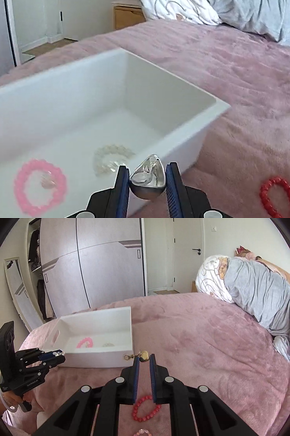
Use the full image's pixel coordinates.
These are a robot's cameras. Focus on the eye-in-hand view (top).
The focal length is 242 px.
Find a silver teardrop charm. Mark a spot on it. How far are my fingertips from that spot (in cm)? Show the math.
Where the fingertips would meet: at (142, 173), depth: about 13.1 cm
Silver teardrop charm: at (149, 181), depth: about 11.6 cm
Ahead = object depth - fingertip depth = 11.6 - 13.1 = -1.5 cm
Right of the fingertips: about 0.3 cm
Down from the fingertips: about 0.0 cm
Total distance = sqrt(ahead^2 + right^2 + down^2) = sqrt((-1.5)^2 + 0.3^2 + 0.0^2) = 1.5 cm
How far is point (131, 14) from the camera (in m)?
1.532
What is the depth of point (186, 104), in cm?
30.7
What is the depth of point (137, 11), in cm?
149.4
